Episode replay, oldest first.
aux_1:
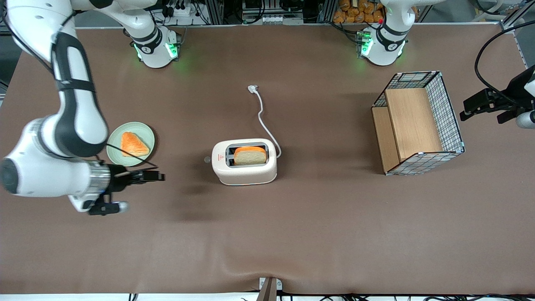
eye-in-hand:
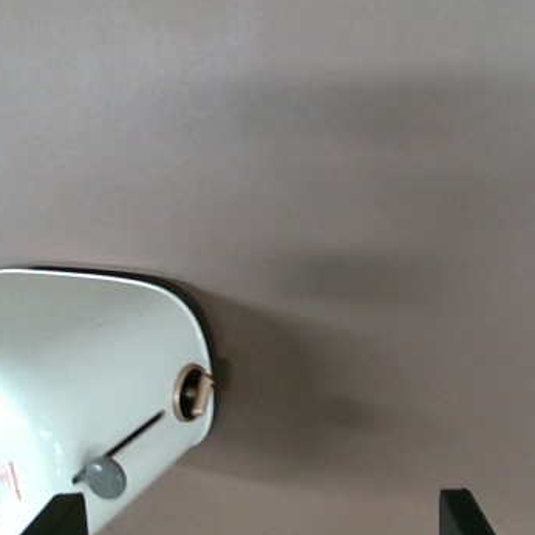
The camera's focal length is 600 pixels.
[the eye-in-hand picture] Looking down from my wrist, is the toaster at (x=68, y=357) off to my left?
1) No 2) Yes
2
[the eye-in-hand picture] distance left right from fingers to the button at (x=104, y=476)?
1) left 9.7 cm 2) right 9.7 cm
1
